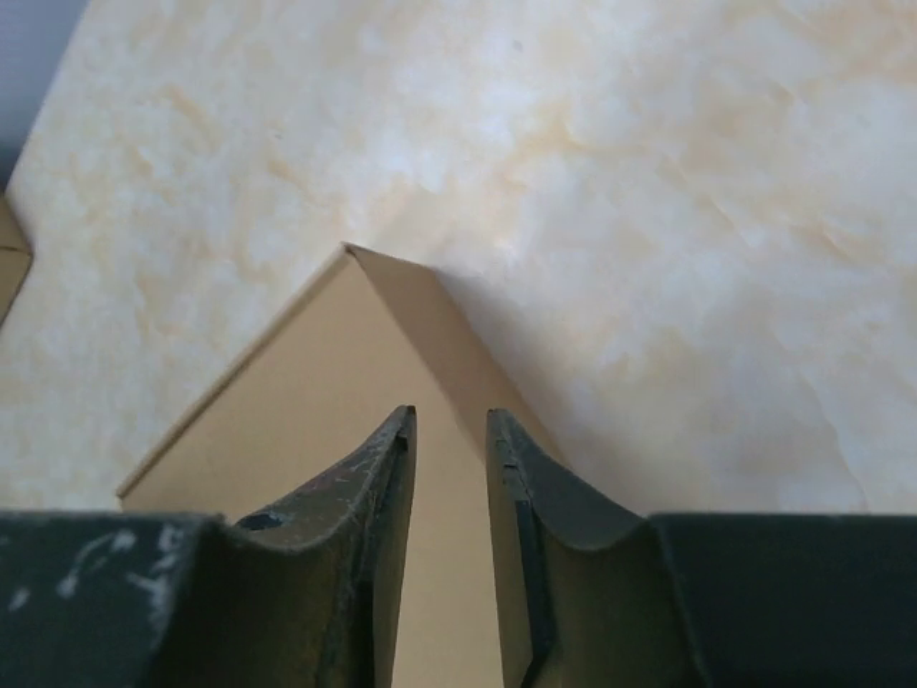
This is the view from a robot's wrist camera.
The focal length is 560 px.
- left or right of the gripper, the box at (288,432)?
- left
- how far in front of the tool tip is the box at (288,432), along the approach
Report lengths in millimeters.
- I'd say 35mm.
